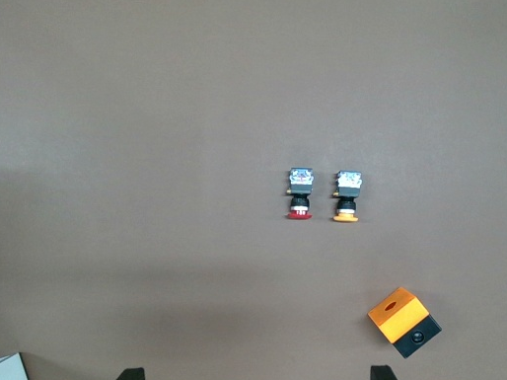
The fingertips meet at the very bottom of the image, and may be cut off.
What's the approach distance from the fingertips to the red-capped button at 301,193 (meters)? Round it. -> 0.44
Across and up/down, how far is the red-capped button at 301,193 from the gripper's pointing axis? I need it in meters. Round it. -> right 0.04, then up 0.07
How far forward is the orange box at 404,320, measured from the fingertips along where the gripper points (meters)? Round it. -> 0.38
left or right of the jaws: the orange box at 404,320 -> right
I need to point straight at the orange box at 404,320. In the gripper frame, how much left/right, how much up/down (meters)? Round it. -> right 0.19, then down 0.11
